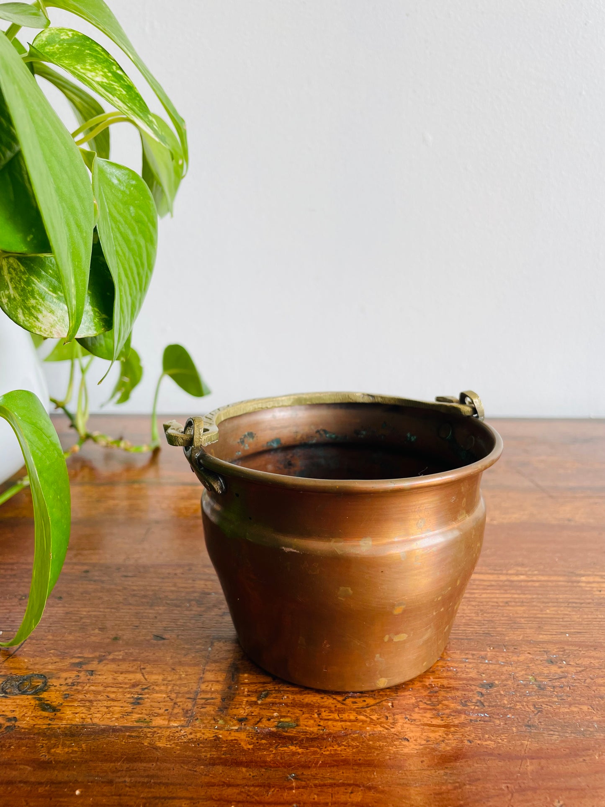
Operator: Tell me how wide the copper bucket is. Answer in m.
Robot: 0.114 m
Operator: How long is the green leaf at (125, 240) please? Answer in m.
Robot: 0.069 m
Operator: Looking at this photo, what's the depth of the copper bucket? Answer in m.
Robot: 0.300 m
